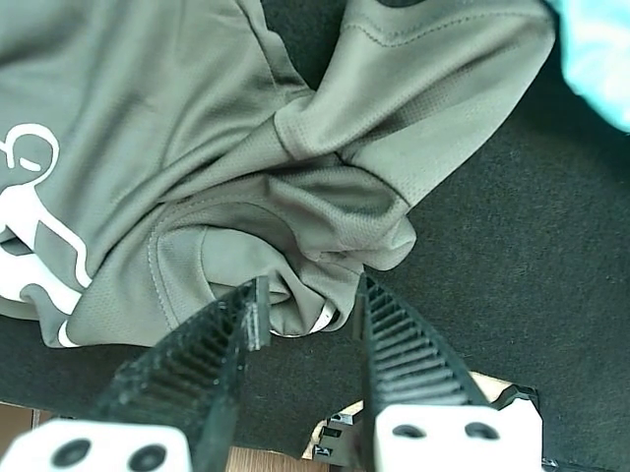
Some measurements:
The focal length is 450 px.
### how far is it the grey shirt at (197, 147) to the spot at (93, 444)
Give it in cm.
The estimated distance from the spot at (93, 444) to the grey shirt at (197, 147) is 12.5 centimeters.

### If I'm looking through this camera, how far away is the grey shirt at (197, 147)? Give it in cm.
The image puts the grey shirt at (197, 147) at a depth of 17.7 centimeters.

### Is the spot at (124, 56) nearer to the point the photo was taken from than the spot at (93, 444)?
no

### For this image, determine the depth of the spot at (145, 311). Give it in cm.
The distance from the camera to the spot at (145, 311) comes out to 19.0 centimeters.

